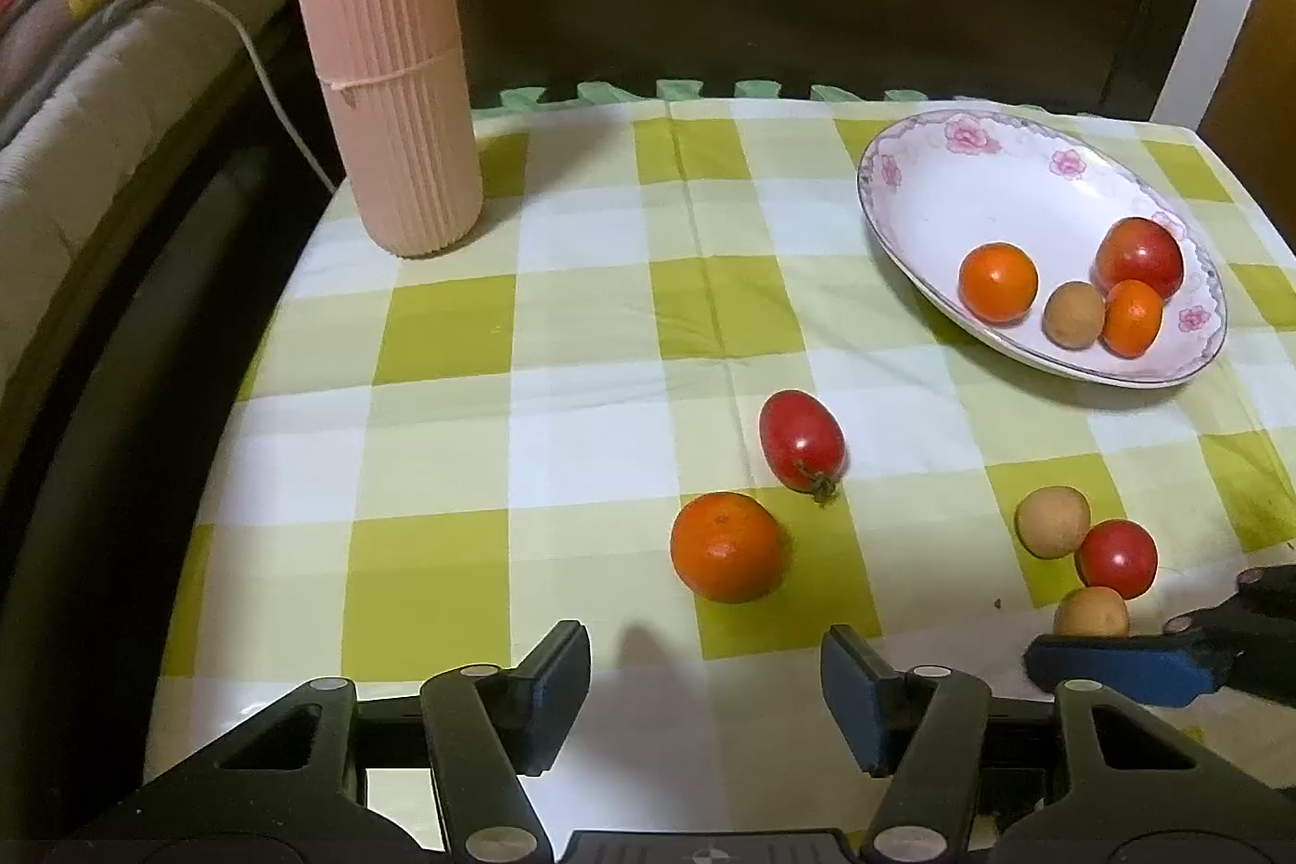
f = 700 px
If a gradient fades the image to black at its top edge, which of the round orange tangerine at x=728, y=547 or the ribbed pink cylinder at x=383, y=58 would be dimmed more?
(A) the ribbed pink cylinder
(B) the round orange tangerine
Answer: A
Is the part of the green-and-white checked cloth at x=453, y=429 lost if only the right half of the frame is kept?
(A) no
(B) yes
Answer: B
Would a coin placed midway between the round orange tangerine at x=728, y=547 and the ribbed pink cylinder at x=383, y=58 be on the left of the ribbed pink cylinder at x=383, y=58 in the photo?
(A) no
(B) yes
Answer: A
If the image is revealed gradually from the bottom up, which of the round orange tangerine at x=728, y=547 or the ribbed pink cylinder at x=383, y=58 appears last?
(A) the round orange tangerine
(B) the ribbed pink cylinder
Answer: B
